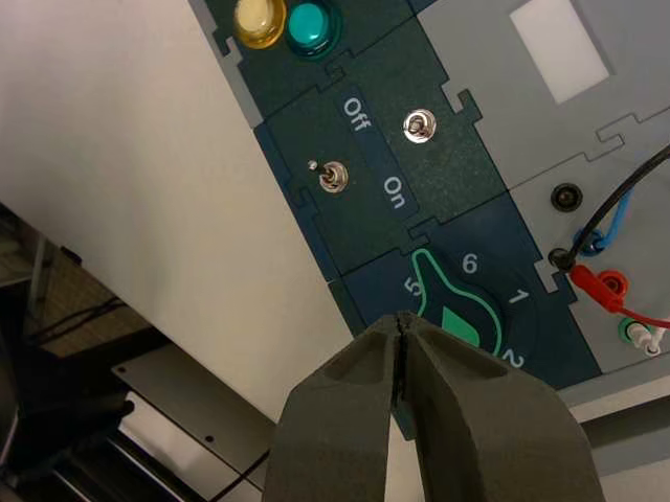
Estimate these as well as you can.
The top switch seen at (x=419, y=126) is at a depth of 9 inches.
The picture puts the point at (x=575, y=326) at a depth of 8 inches.
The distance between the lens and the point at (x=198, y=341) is 16 inches.
